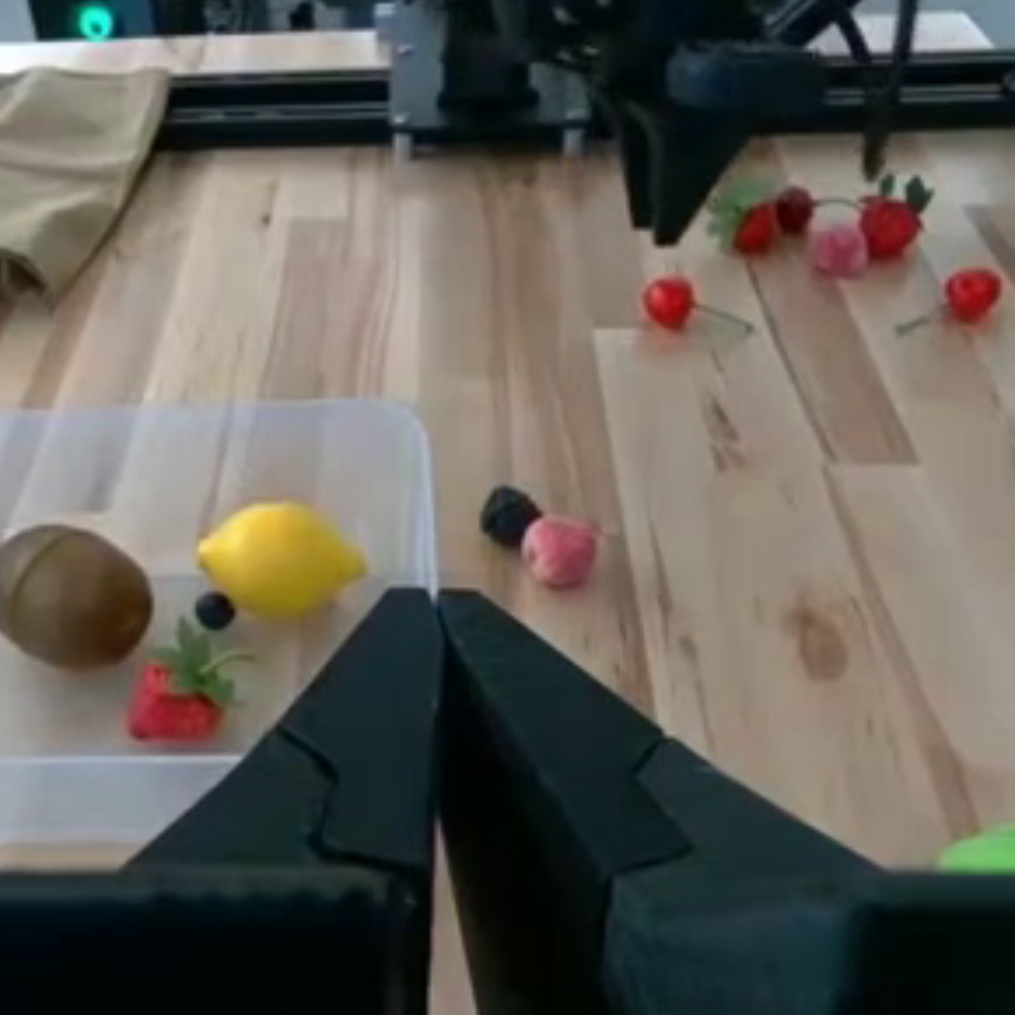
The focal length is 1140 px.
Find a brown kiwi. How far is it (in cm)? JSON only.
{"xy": [64, 589], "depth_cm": 40.5}
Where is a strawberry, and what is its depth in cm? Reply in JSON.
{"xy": [173, 698], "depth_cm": 41.3}
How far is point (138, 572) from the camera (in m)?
0.43
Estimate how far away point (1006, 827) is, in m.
0.36
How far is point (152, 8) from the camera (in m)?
1.83
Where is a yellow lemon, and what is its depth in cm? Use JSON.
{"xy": [278, 554], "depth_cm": 42.4}
